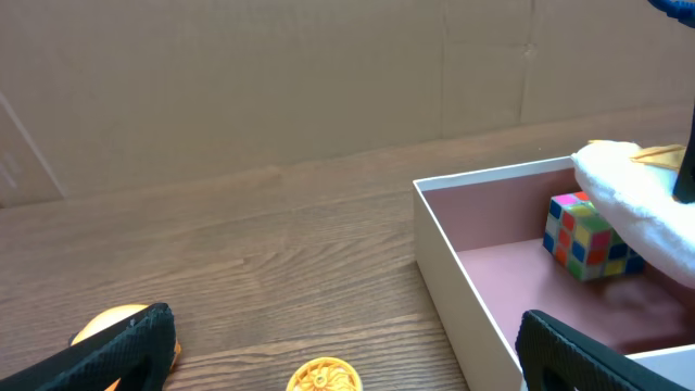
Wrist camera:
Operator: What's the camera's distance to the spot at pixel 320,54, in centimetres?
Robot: 53 centimetres
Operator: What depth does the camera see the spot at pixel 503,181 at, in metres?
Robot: 0.32 metres
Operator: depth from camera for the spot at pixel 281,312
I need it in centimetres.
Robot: 32 centimetres
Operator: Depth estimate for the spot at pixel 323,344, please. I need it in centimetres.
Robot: 29 centimetres
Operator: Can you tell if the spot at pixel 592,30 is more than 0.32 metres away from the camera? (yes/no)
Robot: yes
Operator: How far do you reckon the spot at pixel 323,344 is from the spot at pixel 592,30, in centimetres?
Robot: 63 centimetres
